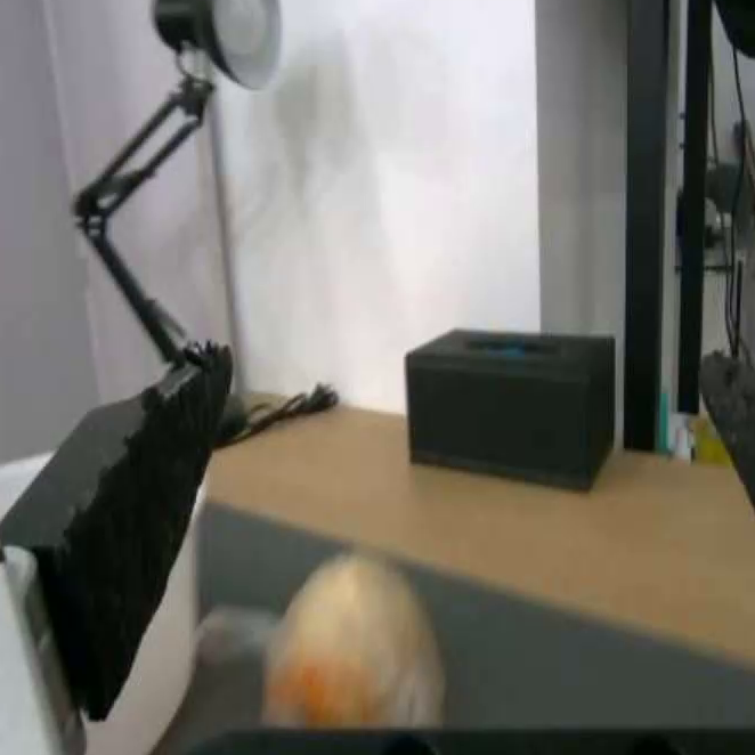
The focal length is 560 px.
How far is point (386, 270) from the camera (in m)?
0.769
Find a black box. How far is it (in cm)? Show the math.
Position in the image: (508, 404)
Edges: (408, 404), (614, 413)
Span in pixels = sqrt((614 - 408)^2 + (413 - 404)^2) = 206 px
Physical span ≈ 22.1 cm
Distance = focal length * physical span / span in pixels = 560 * 22.1 / 206 = 60.1 cm
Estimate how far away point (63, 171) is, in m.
1.073
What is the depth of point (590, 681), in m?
0.335
